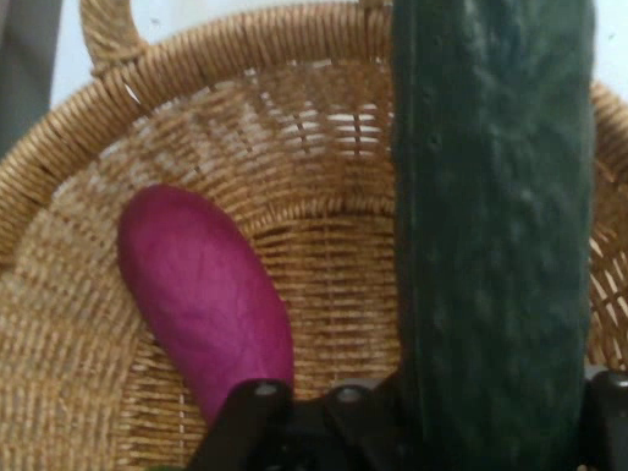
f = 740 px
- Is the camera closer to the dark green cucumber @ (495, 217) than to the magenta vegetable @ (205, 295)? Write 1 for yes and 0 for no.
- 1
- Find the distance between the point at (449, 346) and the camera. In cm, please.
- around 12.2 centimeters
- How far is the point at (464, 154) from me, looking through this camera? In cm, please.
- around 11.3 centimeters
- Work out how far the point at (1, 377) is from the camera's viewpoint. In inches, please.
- around 10.5 inches
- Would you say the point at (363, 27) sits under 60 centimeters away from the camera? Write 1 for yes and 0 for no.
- 1
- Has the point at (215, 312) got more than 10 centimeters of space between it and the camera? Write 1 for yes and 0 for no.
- 1
